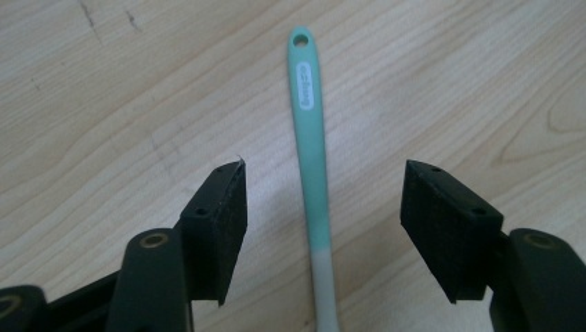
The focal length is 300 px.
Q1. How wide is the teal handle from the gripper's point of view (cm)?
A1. 1.3

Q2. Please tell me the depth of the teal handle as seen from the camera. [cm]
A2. 14.7

